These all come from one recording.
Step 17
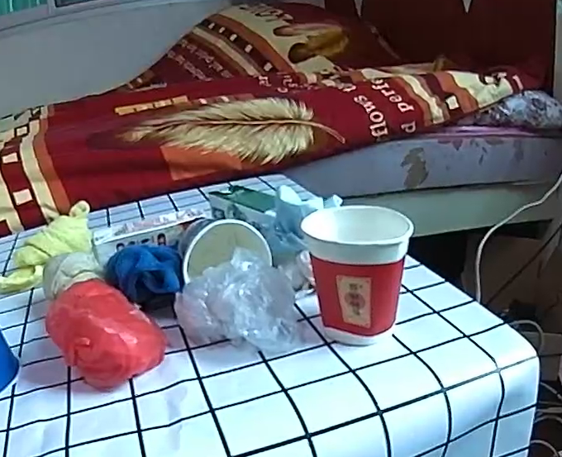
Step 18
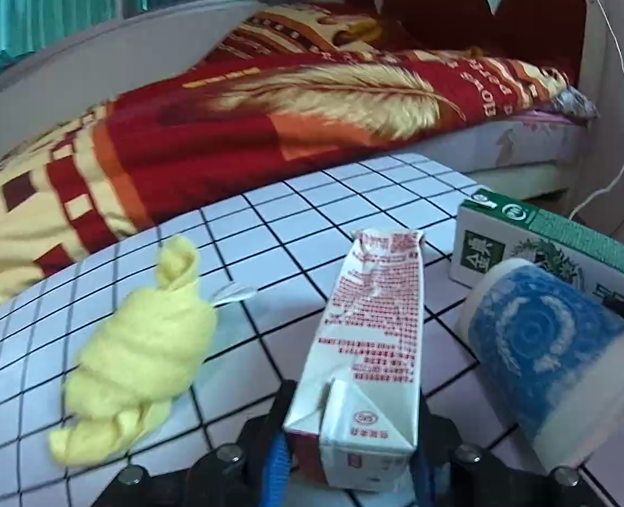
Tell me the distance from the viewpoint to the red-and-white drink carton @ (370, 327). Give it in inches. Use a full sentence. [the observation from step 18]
The camera sees the red-and-white drink carton @ (370, 327) at a depth of 4.2 inches.
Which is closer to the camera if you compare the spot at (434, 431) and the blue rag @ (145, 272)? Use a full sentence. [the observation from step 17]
Between the spot at (434, 431) and the blue rag @ (145, 272), the one closer to the camera is the spot at (434, 431).
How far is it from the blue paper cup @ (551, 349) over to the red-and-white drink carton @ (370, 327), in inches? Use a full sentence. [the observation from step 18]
The real-world distance between the blue paper cup @ (551, 349) and the red-and-white drink carton @ (370, 327) is approximately 2.6 inches.
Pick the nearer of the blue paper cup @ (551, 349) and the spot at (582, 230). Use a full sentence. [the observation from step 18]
Measured from the camera, the closer of the blue paper cup @ (551, 349) and the spot at (582, 230) is the blue paper cup @ (551, 349).
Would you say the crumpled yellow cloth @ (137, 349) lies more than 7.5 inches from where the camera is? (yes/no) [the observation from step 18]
No.
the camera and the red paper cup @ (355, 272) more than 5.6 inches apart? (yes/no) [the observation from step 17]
Yes.
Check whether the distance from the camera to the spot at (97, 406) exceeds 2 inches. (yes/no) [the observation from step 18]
Yes.
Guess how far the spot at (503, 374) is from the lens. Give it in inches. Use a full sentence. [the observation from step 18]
The spot at (503, 374) sits 4.3 inches from the camera.
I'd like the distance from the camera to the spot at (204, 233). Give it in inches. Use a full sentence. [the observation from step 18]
The range from the camera to the spot at (204, 233) is 11.3 inches.
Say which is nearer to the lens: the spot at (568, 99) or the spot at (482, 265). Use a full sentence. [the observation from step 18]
Of the spot at (482, 265) and the spot at (568, 99), the one nearer the lens is the spot at (482, 265).
